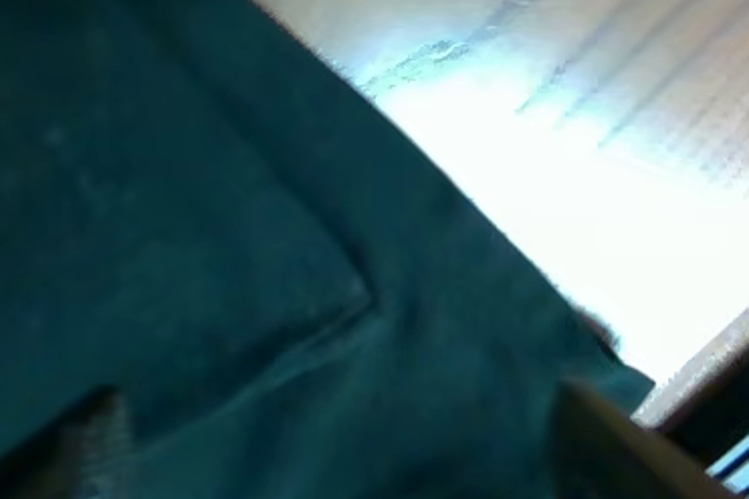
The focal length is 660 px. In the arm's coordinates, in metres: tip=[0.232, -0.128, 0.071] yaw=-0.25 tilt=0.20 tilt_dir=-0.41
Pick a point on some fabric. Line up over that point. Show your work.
Fabric: at (53, 194)
Where the gripper would land: (270, 191)
Offset right in the picture ≈ -0.051 m
Offset up in the picture ≈ 0.003 m
Picture right, in the arm's axes = (cos(yaw), sin(yaw)) = (cos(-0.25), sin(-0.25)) = (0.969, -0.247)
Picture up, in the arm's axes = (-sin(yaw), cos(yaw)) = (0.247, 0.969)
Move = offset right · picture right + offset up · picture up = -0.051 · (0.969, -0.247) + 0.003 · (0.247, 0.969) = (-0.049, 0.016) m
Target = tip + move = (0.232, -0.128) + (-0.049, 0.016) = (0.183, -0.112) m
Distance to move = √((-0.049)² + 0.016²) = 0.052 m
Lined up before the move (within 0.02 m)? 0.052 ≥ 0.02, so no
